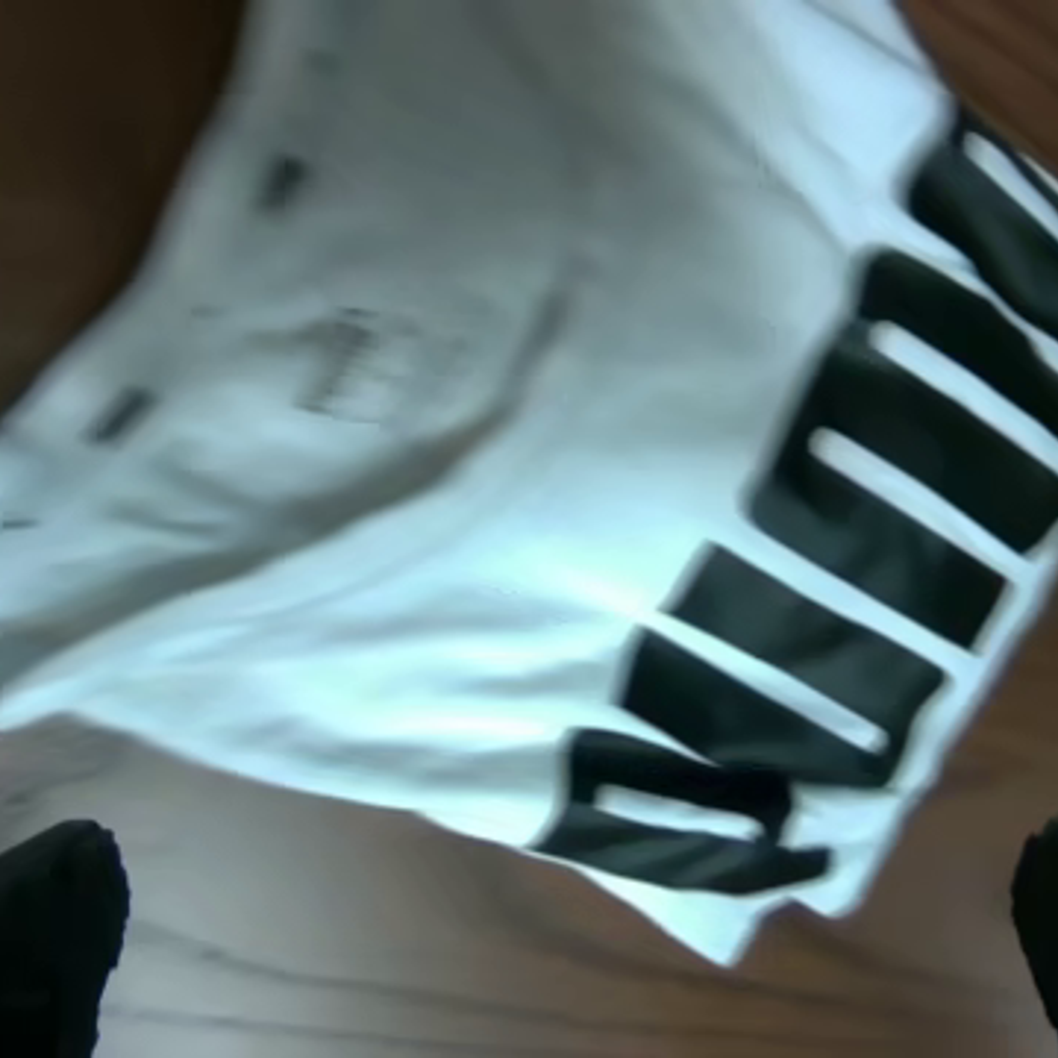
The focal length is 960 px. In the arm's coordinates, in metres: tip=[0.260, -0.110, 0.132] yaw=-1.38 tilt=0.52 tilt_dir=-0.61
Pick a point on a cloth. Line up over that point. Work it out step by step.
Cloth: at (518, 509)
Spot straight below the gripper: (351, 628)
Error right in the image ~ 0.037 m
Error up in the image ~ 0.026 m
Image right, in the arm's axes = (cos(yaw), sin(yaw)) = (cos(-1.38), sin(-1.38)) = (0.190, -0.982)
Image up, in the arm's axes = (-sin(yaw), cos(yaw)) = (0.982, 0.190)
Move = error right * image right + error up * image up = 0.037 * (0.190, -0.982) + 0.026 * (0.982, 0.190) = (0.033, -0.031) m
New position = tip + move = (0.260, -0.110) + (0.033, -0.031) = (0.293, -0.141) m
Length of the move = sqrt(0.033**2 + (-0.031)**2) = 0.045 m
Lined up before moving (within 0.02 m)? 0.045 >= 0.02, so no
